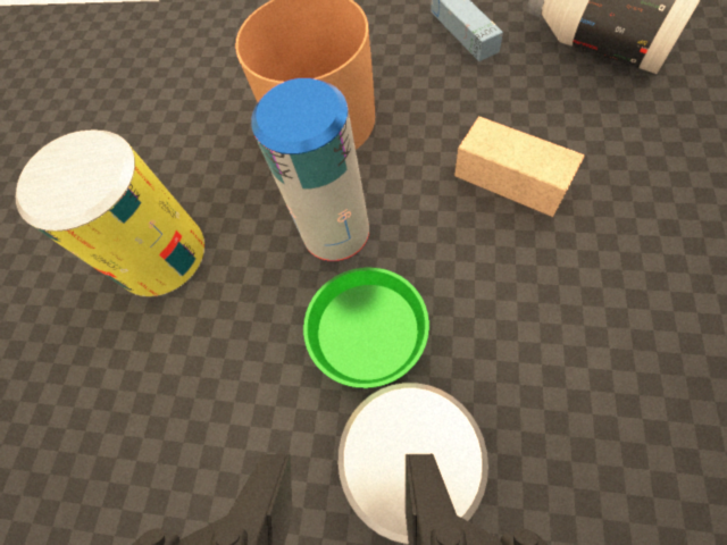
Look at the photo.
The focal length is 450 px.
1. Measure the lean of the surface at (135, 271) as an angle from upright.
about 0 deg
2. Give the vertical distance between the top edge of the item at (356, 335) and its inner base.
about 1.4 cm
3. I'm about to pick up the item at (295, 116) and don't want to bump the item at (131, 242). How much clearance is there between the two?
about 8.0 cm
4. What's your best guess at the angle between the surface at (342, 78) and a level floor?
about 90 deg
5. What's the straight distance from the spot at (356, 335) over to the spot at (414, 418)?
about 7.8 cm
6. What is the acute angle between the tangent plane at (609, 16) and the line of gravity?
about 36 deg
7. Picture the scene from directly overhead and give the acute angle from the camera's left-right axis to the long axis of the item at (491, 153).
about 32 deg
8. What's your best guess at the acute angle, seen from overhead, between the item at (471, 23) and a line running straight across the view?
about 62 deg
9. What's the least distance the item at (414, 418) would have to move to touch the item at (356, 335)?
about 0.5 cm
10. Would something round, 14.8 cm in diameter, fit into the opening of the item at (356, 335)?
no
